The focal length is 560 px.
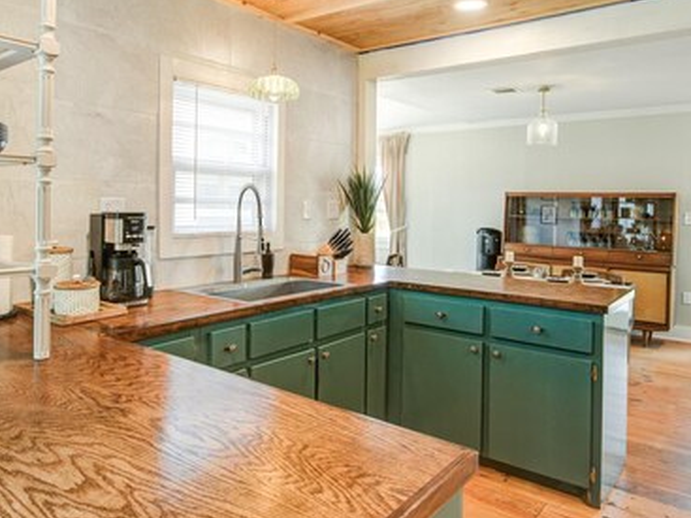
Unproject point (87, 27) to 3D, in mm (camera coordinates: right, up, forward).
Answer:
(-1055, 945, 2125)

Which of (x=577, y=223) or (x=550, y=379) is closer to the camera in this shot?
(x=550, y=379)

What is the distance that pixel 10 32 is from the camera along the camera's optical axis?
1895mm

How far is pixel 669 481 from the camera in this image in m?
2.90

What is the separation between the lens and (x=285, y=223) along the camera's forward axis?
3.26 metres

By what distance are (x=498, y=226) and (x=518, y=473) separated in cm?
469

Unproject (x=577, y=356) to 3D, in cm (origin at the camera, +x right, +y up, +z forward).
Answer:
(98, -41, 253)

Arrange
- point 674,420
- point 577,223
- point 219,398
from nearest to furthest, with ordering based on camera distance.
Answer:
point 219,398, point 674,420, point 577,223

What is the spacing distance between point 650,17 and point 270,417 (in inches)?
112

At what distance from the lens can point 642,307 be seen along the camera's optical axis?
19.0 feet

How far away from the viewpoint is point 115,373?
4.18 ft

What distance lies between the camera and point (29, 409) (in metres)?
1.03

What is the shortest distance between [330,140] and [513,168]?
157 inches

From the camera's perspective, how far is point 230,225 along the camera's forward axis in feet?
9.48

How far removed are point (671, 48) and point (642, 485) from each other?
2718 millimetres

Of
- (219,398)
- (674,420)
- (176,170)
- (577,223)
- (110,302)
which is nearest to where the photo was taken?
(219,398)

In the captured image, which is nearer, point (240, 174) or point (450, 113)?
point (240, 174)

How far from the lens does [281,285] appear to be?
115 inches

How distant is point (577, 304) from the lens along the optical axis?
2.47m

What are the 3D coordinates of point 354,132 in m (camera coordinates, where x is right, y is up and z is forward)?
(0.05, 0.88, 3.80)

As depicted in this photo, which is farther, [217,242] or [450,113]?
[450,113]

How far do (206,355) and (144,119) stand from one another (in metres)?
1.11

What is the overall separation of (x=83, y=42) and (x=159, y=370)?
1.52m
